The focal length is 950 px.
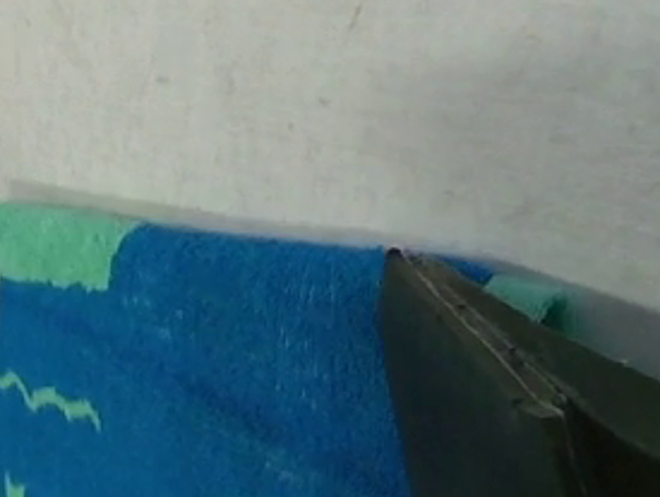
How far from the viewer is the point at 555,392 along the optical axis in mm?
93

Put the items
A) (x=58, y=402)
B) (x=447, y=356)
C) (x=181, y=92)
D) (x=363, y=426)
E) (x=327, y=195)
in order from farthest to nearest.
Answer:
(x=58, y=402), (x=181, y=92), (x=327, y=195), (x=363, y=426), (x=447, y=356)

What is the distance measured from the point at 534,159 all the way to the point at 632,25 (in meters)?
0.025

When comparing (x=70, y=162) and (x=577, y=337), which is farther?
(x=70, y=162)

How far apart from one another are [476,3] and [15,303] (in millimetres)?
189

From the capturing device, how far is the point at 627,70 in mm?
135

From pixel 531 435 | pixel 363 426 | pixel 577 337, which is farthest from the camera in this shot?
pixel 363 426

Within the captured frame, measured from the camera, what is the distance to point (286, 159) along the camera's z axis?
19.9 centimetres

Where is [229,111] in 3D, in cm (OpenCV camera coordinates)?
(-2.3, -3.1, 21.5)

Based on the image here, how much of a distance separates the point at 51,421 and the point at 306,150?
129 millimetres

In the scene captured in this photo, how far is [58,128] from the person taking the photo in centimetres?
29.5

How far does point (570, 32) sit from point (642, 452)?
0.082 meters

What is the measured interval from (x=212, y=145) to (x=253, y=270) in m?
0.043

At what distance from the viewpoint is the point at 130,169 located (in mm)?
257

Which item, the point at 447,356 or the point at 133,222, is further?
the point at 133,222

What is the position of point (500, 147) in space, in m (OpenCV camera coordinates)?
(0.026, -0.016, 0.154)

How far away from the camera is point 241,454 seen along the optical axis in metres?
0.196

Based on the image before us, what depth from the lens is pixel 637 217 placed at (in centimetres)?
13.6

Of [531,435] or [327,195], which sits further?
[327,195]

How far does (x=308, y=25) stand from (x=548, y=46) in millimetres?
60

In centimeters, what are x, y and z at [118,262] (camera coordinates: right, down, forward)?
(-5.3, 0.4, 23.3)

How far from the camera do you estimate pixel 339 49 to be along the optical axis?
0.183 metres

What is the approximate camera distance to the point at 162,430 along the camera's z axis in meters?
0.221
